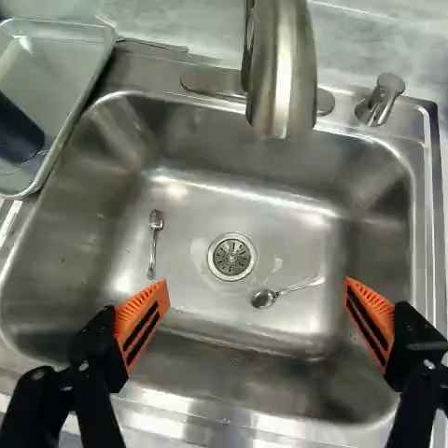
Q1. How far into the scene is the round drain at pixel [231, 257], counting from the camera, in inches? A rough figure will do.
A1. roughly 20 in

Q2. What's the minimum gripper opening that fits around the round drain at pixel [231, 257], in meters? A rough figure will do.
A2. roughly 0.11 m

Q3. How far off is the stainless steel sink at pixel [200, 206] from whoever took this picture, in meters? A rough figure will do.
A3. roughly 0.53 m

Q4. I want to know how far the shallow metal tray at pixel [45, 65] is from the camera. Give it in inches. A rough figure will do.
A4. roughly 15 in

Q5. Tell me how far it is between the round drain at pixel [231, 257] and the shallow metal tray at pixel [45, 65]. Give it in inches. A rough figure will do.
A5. roughly 19 in

